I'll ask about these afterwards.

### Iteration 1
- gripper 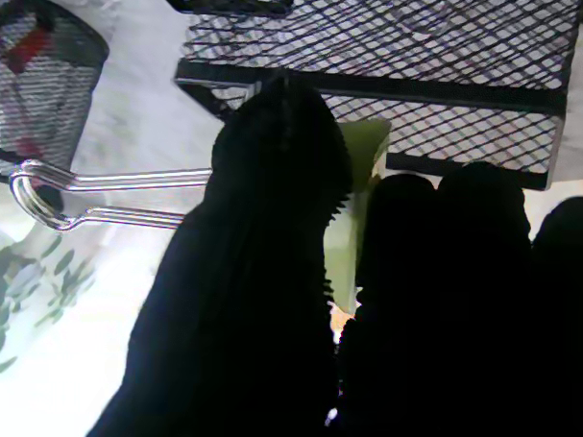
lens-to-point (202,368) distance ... 75 mm.

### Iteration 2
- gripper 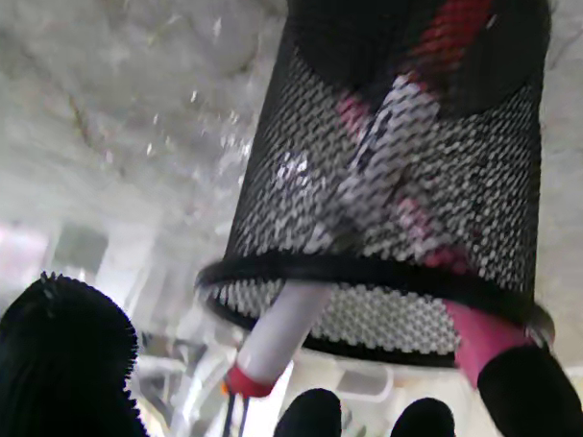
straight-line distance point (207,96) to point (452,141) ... 138 mm.
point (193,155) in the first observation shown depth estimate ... 578 mm.
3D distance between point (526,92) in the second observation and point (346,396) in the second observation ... 1050 mm.
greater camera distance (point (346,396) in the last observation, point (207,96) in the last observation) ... Point (346,396) in the last observation.
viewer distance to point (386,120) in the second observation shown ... 120 mm.
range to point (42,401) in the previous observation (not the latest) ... 861 mm.
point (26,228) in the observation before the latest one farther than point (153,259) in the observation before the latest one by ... 306 mm.
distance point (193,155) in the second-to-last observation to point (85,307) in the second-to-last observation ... 472 mm.
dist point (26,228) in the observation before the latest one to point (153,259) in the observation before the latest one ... 437 mm.
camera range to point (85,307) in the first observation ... 928 mm.
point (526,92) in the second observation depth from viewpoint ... 128 mm.
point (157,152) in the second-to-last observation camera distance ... 600 mm.
